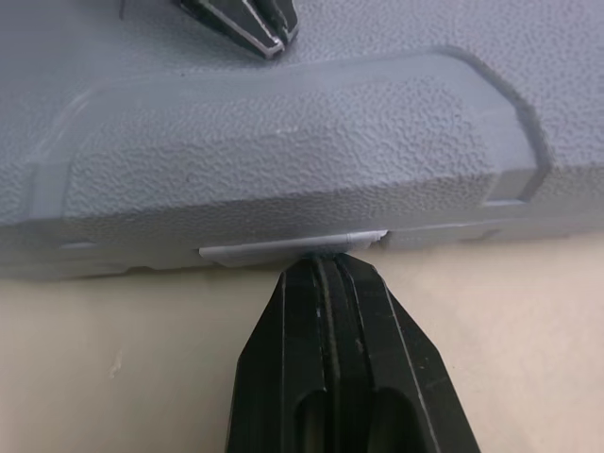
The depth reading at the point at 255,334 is 6.4 cm.
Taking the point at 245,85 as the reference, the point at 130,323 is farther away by 3.3 cm.
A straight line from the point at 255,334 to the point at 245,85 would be 4.5 cm long.
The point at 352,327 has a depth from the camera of 6.2 cm.
